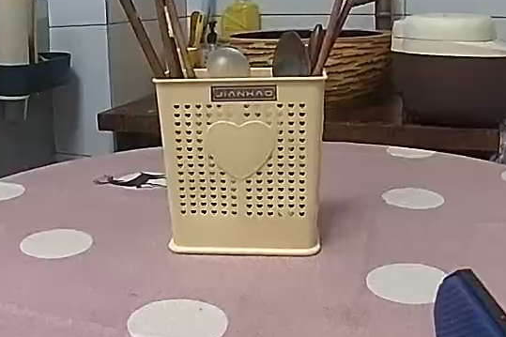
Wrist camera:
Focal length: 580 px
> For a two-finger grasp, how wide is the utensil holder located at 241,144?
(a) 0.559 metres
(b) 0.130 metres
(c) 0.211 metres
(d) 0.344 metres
b
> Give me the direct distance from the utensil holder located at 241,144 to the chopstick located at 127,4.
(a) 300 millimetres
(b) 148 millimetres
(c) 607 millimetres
b
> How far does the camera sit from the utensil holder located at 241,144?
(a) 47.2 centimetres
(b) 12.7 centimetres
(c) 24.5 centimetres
a
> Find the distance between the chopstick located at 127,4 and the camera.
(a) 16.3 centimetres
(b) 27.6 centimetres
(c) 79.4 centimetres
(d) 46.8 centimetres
d
